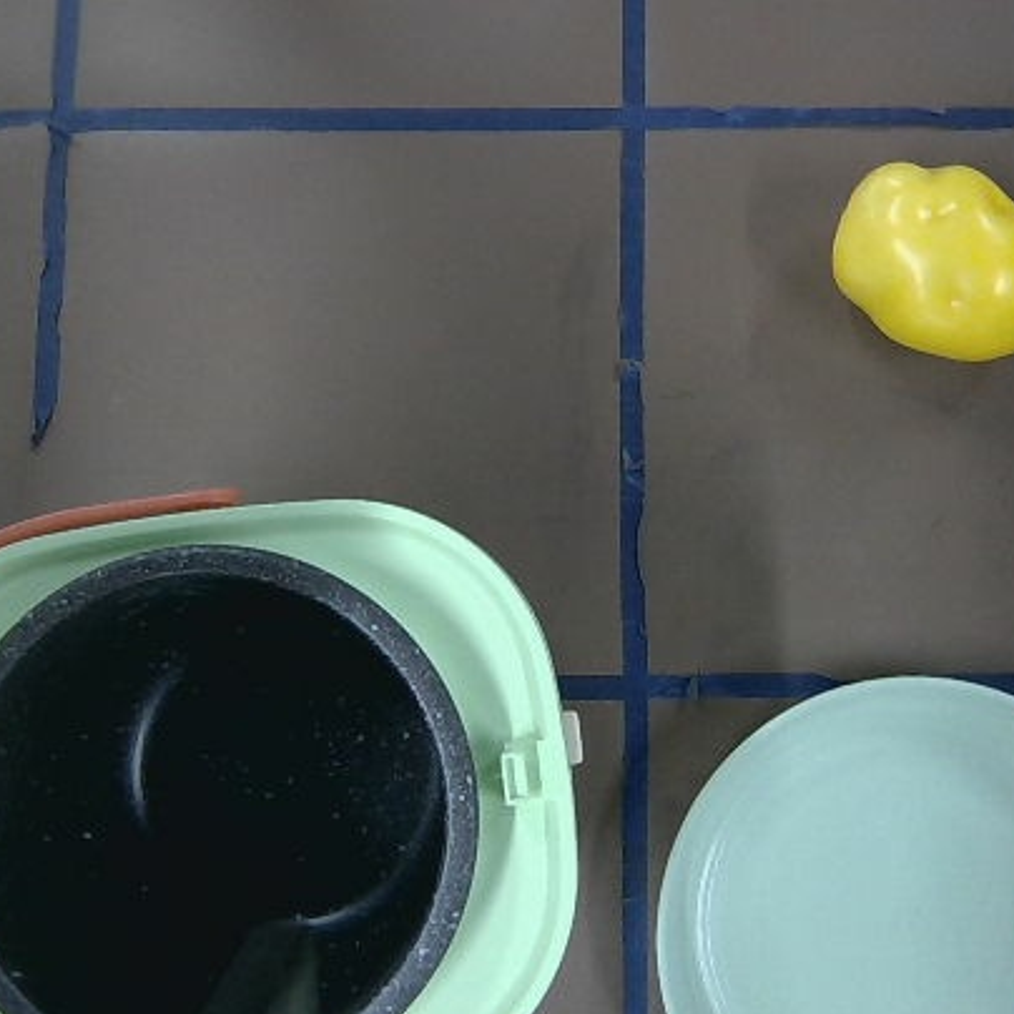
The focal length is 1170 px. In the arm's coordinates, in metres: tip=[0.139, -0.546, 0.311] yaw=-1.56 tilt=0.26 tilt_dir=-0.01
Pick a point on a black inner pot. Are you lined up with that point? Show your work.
Black inner pot: at (209, 794)
Where the gripper would land: (606, 775)
Error right in the picture ≈ -0.137 m
Error up in the picture ≈ 0.001 m
Picture right, in the arm's axes = (cos(yaw), sin(yaw)) = (cos(-1.56), sin(-1.56)) = (0.011, -1.000)
Picture up, in the arm's axes = (-sin(yaw), cos(yaw)) = (1.000, 0.011)
Move = error right × picture right + error up × picture up = -0.137 × (0.011, -1.000) + 0.001 × (1.000, 0.011) = (-0.001, 0.137) m
Target = tip + move = (0.139, -0.546) + (-0.001, 0.137) = (0.138, -0.409) m
Distance to move = √((-0.001)² + 0.137²) = 0.137 m
Lined up (within 0.02 m)? 0.137 ≥ 0.02, so no
